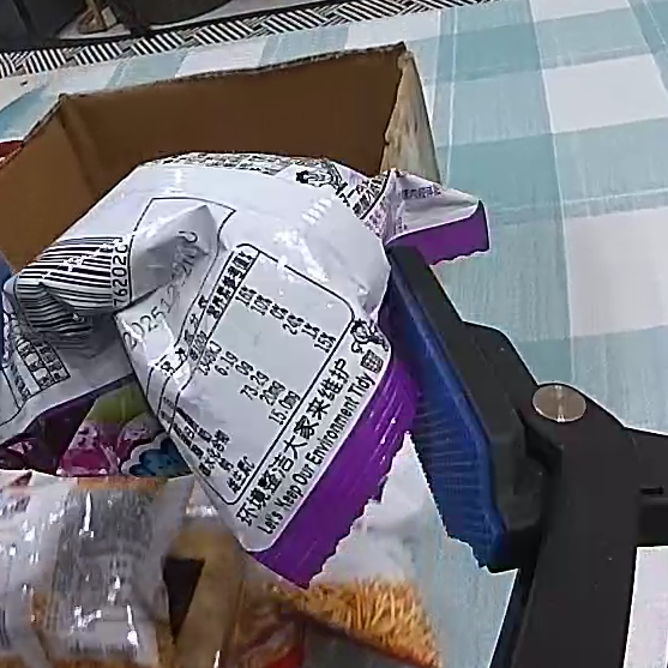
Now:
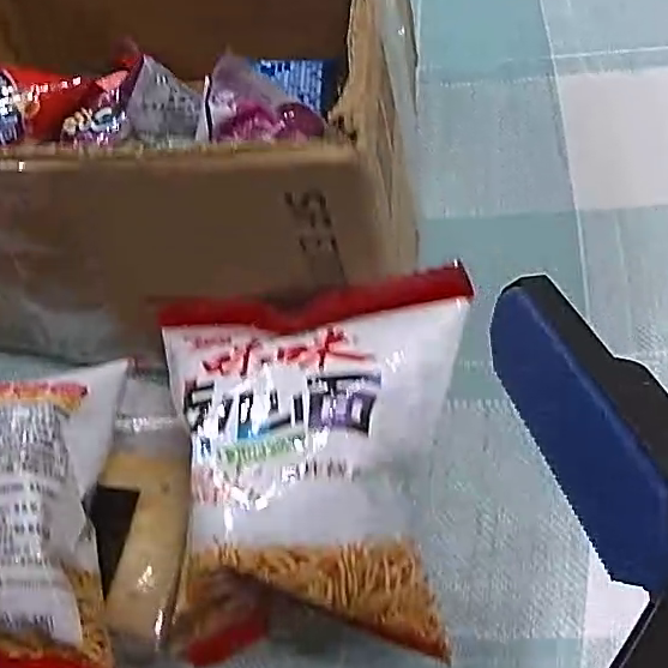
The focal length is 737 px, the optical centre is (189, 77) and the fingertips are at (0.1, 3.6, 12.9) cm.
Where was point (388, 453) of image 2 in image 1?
[396, 517]
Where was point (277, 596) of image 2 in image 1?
[309, 625]
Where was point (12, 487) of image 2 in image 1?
[108, 550]
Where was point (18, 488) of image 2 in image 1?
[112, 551]
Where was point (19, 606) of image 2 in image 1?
[111, 637]
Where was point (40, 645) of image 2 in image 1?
out of view
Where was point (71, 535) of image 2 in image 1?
[151, 589]
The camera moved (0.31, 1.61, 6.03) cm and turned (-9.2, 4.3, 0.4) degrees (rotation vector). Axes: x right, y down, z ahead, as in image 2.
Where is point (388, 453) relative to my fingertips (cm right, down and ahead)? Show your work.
Same point in image 1: (396, 517)
Lens distortion: too large to triangulate
Depth ~ 14.3 cm
Right of the camera ~ 4.4 cm
Down from the camera ~ 8.3 cm
Offset = (right, down, depth) - fingertips = (4.4, 8.3, 14.3) - (0.1, 3.6, 12.9) = (4.3, 4.7, 1.4) cm
Would closing now pinch that exact spot? no
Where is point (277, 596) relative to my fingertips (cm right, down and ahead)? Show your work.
Same point in image 1: (309, 625)
Lens distortion: too large to triangulate
Depth ~ 13.6 cm
Right of the camera ~ 2.0 cm
Down from the camera ~ 11.8 cm
Offset = (right, down, depth) - fingertips = (2.0, 11.8, 13.6) - (0.1, 3.6, 12.9) = (1.9, 8.2, 0.7) cm
Would closing now pinch that exact spot? no
